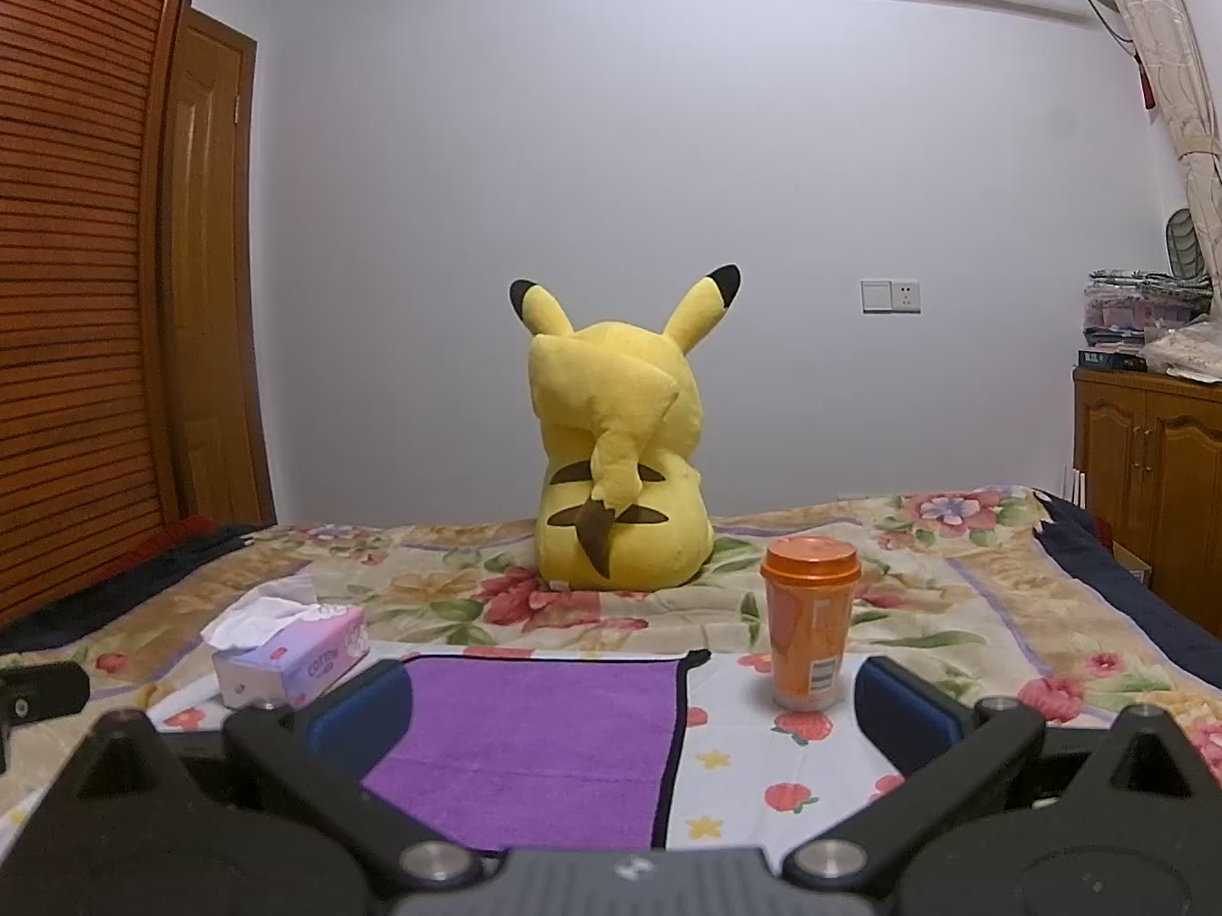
From the camera's view, would pushing the yellow plush toy on its right side make it slide toward the orange cup?
Answer: no
If the yellow plush toy and the orange cup got mixed up and traded places, where would the yellow plush toy sit relative to the orange cup afterward, right or left?
Answer: right
Is a small leftward camera yaw a good way to centre the tissue box at (307, 654)?
Answer: yes
Suppose a fan blew on the tissue box at (307, 654) from the side that faces the centre of the picture. Which way would it get pushed, left or right?
Answer: left
Suppose the yellow plush toy and the orange cup were shifted, keeping their distances from the camera, so it looked straight through both. Which would be at the back, the orange cup or the yellow plush toy?
Answer: the yellow plush toy
Suppose the picture is drawn on a screen starting at its bottom row. Which shows up first, the yellow plush toy or the orange cup?
Answer: the orange cup
